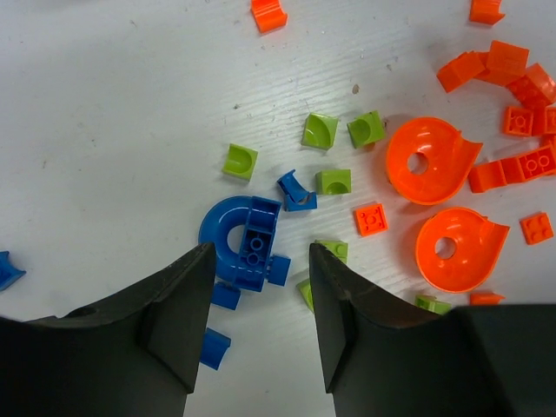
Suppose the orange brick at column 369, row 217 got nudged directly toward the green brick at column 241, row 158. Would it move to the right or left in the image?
Left

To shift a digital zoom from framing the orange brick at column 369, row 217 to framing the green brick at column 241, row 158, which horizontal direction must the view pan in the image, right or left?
Left

